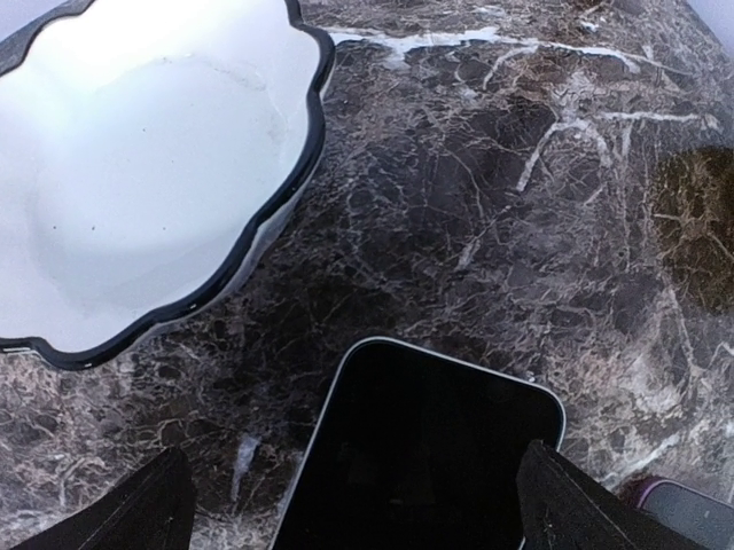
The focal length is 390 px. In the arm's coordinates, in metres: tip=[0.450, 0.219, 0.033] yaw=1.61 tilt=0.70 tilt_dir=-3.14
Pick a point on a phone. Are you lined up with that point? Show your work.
Phone: pixel (421, 438)
Where the gripper would land if it went straight down: (356, 467)
Error right in the image ≈ 0.018 m
Error up in the image ≈ 0.008 m
Image right, in the arm's axes = (cos(yaw), sin(yaw)) = (cos(1.61), sin(1.61)) = (-0.039, 0.999)
Image up, in the arm's axes = (-sin(yaw), cos(yaw)) = (-0.999, -0.039)
Move = error right × image right + error up × image up = 0.018 × (-0.039, 0.999) + 0.008 × (-0.999, -0.039) = (-0.009, 0.018) m
Target = tip + move = (0.450, 0.219) + (-0.009, 0.018) = (0.441, 0.237) m
Length of the move = √((-0.009)² + 0.018²) = 0.02012 m
Lined up (within 0.02 m)? 0.02012 ≥ 0.02, so no
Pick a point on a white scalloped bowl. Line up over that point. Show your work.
White scalloped bowl: pixel (162, 120)
Where the gripper would land if it went straight down: (356, 467)
Error right in the image ≈ -0.072 m
Error up in the image ≈ 0.114 m
Image right, in the arm's axes = (cos(yaw), sin(yaw)) = (cos(1.61), sin(1.61)) = (-0.039, 0.999)
Image up, in the arm's axes = (-sin(yaw), cos(yaw)) = (-0.999, -0.039)
Move = error right × image right + error up × image up = -0.072 × (-0.039, 0.999) + 0.114 × (-0.999, -0.039) = (-0.111, -0.076) m
Target = tip + move = (0.450, 0.219) + (-0.111, -0.076) = (0.339, 0.143) m
Length of the move = √((-0.111)² + (-0.076)²) = 0.135 m
Already lined up (within 0.02 m)? 0.135 ≥ 0.02, so no
